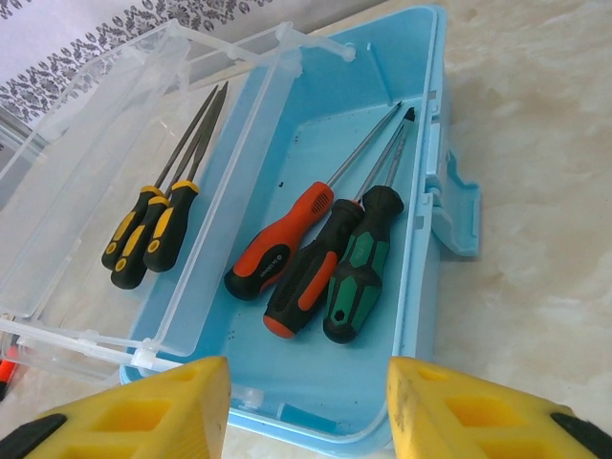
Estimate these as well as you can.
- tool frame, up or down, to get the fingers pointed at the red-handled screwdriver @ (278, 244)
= down
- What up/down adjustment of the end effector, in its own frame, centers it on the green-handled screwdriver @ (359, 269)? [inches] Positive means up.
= -1.5
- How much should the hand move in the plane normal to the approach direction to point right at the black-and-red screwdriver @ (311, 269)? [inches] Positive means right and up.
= 0.1, -1.8
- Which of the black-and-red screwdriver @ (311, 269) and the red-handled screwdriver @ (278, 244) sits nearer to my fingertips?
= black-and-red screwdriver
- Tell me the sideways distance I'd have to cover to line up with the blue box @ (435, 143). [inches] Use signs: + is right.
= 2.4
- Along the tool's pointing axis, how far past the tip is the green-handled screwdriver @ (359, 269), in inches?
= 4.5
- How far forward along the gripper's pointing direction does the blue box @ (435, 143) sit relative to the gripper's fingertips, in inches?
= 4.3
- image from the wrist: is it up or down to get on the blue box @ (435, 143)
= up
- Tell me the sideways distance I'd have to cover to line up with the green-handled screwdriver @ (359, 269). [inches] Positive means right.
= 1.2
